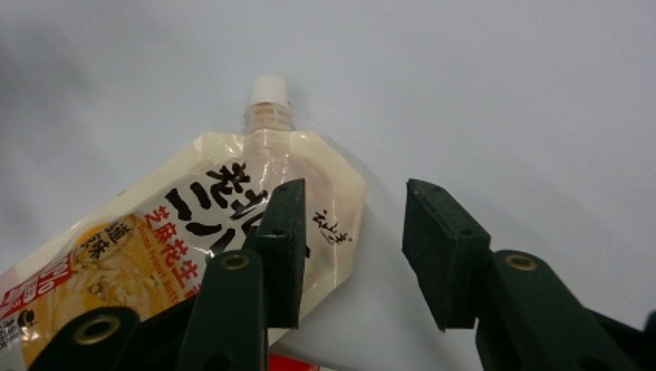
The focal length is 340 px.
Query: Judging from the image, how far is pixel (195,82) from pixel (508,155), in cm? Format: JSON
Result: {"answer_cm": 15.8}
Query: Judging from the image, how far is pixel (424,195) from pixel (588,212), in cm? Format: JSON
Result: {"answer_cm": 9.1}
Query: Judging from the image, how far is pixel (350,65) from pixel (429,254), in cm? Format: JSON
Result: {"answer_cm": 12.2}
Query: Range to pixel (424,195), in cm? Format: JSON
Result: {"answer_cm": 8.8}
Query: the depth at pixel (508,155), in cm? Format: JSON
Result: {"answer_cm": 14.6}
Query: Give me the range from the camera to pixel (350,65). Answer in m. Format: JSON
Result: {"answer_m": 0.174}
